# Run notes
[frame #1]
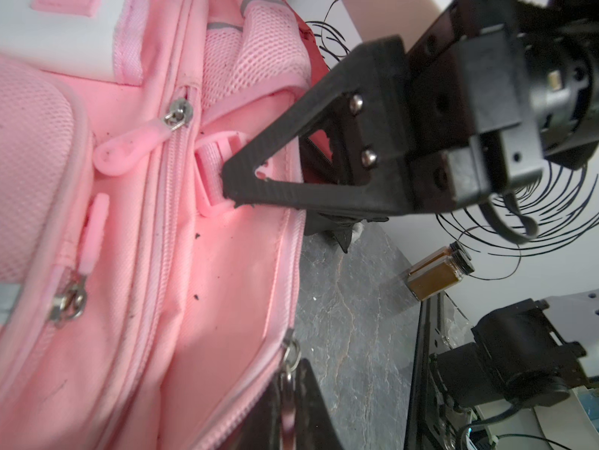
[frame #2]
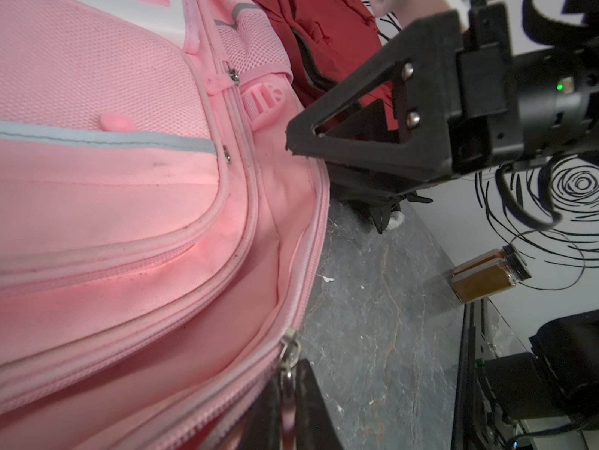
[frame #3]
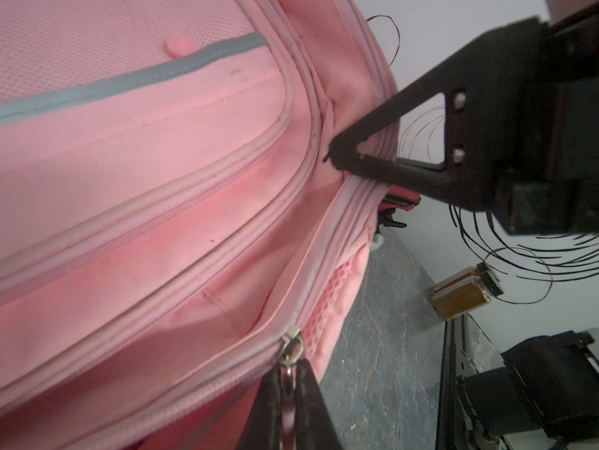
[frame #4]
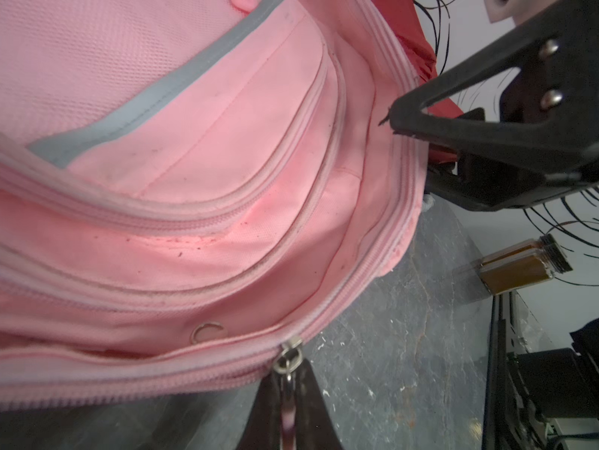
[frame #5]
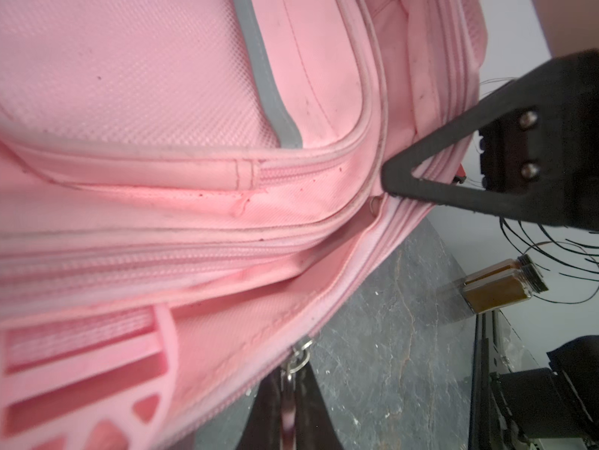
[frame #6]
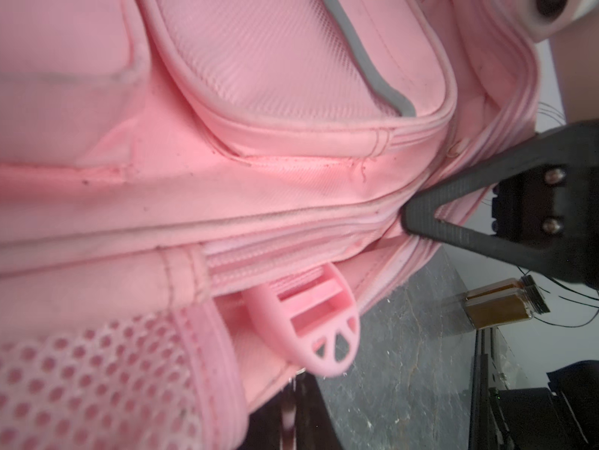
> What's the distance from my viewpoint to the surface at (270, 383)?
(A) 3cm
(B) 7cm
B
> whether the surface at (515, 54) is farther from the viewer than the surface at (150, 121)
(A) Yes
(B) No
A
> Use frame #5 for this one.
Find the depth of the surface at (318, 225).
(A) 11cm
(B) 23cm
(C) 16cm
A
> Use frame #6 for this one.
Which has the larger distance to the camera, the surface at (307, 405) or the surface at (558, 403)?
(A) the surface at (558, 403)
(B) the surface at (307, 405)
A
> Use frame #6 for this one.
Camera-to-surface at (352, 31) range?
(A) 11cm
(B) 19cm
A
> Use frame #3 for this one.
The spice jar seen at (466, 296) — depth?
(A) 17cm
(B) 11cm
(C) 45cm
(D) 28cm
C
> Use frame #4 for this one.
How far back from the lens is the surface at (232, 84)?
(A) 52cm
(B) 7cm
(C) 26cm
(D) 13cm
D
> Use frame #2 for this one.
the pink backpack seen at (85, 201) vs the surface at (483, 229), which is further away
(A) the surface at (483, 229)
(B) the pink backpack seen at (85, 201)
A
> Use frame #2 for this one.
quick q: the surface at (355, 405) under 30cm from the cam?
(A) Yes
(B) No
A
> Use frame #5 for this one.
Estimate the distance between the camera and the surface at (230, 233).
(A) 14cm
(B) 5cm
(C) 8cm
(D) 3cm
C
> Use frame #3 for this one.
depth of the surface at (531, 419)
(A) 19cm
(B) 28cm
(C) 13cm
B
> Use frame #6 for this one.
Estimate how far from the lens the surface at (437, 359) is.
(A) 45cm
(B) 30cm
B
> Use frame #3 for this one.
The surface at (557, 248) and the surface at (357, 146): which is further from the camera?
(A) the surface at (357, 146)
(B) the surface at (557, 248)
B
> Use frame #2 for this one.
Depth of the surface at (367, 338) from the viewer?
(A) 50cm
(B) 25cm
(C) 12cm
B
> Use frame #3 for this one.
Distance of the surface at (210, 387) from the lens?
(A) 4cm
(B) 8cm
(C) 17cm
B
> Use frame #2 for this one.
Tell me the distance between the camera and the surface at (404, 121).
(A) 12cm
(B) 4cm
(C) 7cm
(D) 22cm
A
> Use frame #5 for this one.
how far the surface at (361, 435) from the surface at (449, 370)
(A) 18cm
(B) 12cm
A
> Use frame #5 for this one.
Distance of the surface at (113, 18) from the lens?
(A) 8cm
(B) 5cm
A
